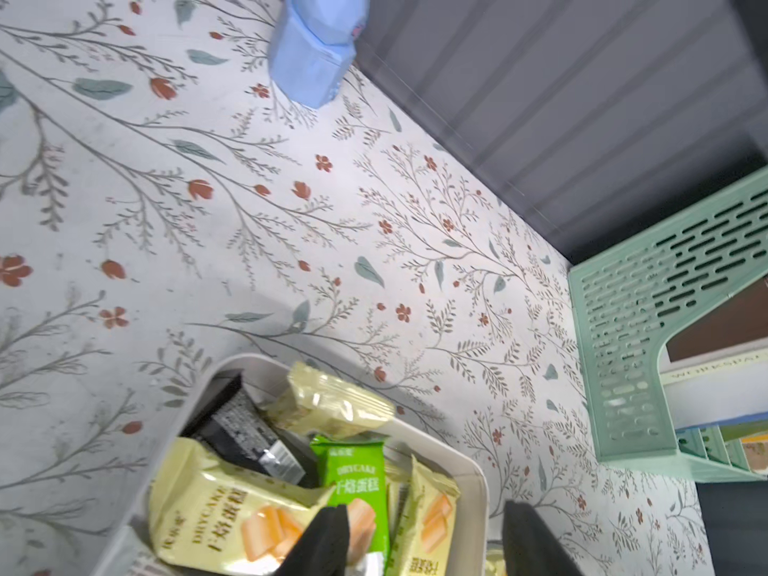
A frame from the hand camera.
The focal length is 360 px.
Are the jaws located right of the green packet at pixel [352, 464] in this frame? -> yes
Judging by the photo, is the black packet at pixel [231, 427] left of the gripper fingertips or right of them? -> left
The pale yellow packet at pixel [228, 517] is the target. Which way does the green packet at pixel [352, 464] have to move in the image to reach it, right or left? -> left
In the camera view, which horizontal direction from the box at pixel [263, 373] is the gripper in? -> right
